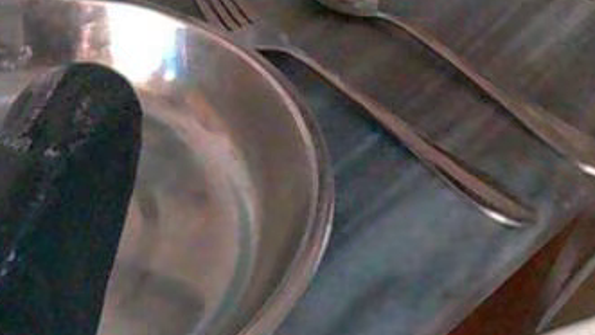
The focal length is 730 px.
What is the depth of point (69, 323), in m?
0.075
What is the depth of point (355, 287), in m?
0.207
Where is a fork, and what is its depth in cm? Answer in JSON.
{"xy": [225, 9], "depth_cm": 30.6}
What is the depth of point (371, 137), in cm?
25.9
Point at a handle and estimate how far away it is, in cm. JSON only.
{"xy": [473, 182], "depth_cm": 24.9}
